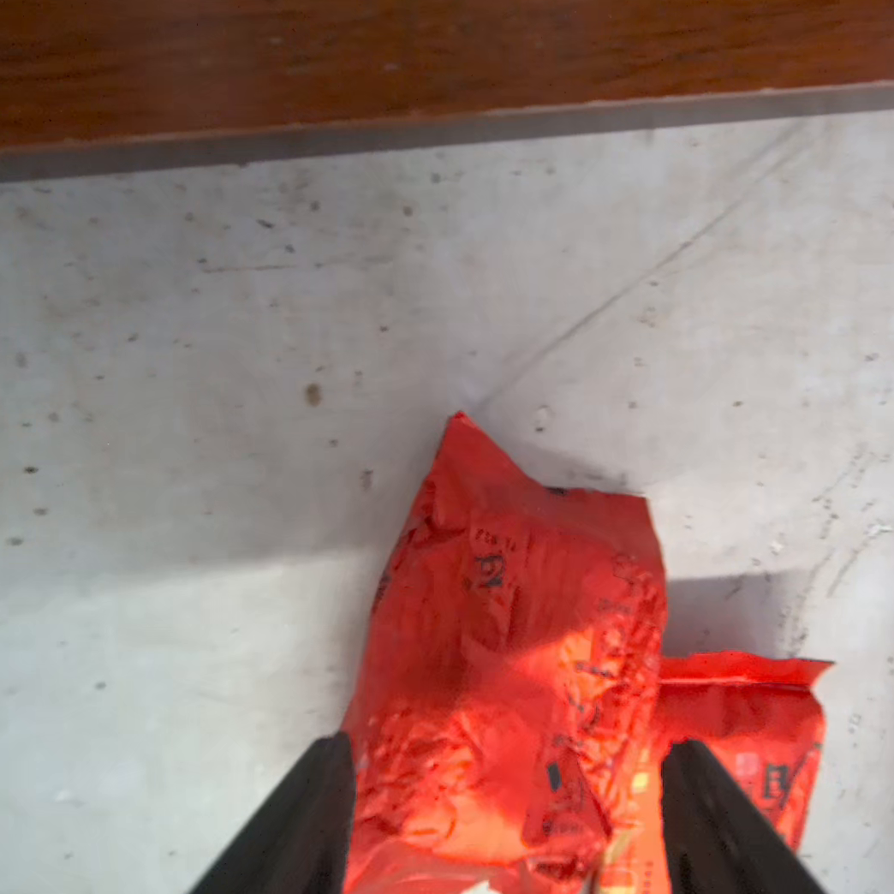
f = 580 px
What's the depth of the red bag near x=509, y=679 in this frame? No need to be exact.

11 centimeters

